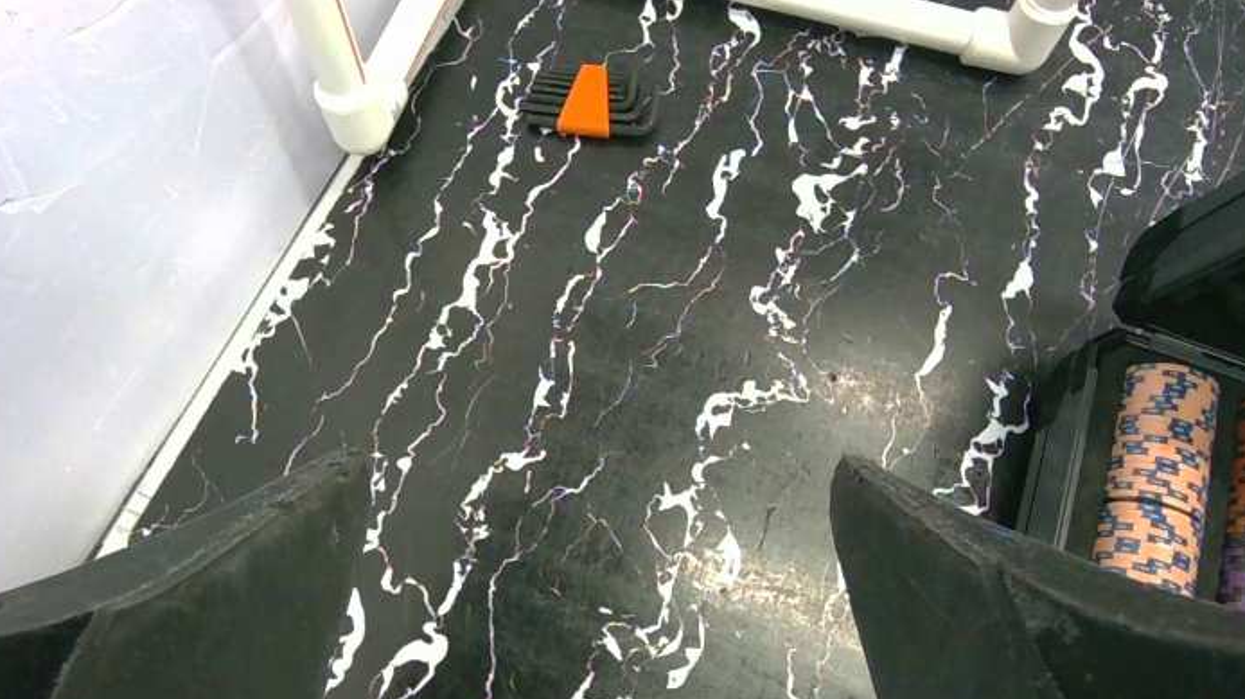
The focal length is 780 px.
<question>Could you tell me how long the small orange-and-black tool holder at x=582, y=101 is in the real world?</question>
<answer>About 7.6 centimetres.</answer>
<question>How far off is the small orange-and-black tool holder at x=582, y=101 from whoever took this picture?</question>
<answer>About 46.7 centimetres.</answer>
